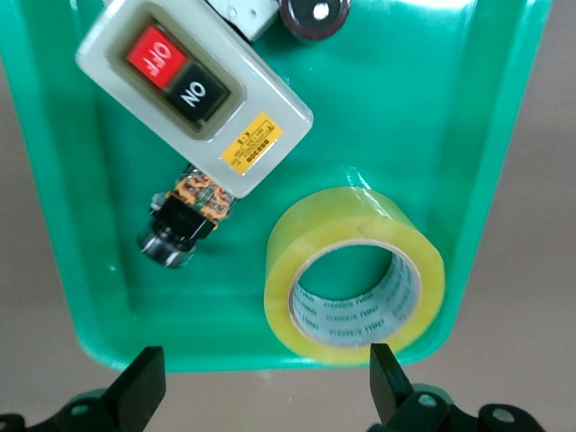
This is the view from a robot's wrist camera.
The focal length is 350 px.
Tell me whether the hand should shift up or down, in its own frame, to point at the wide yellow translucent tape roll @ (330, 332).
Down.

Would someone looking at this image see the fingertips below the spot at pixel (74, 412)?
No.

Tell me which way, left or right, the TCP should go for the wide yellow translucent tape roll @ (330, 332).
Right.

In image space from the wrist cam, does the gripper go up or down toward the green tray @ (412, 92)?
Up.

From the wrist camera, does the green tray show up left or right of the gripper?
Right.

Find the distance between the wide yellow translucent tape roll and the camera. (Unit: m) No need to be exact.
0.24m.

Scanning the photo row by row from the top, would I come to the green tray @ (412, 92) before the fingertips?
Yes.

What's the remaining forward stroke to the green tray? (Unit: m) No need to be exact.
0.05m.

